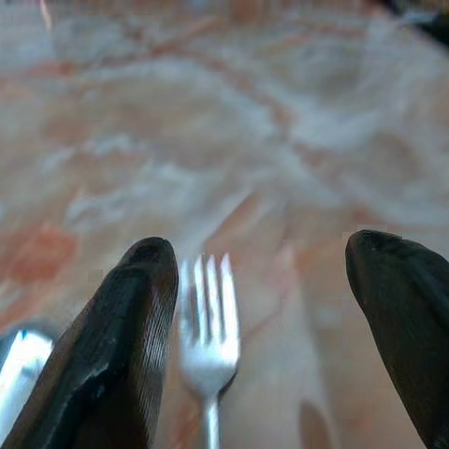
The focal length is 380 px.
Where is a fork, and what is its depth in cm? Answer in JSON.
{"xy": [207, 326], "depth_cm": 15.5}
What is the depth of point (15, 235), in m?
0.207
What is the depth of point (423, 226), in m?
0.195
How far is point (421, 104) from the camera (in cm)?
29.6
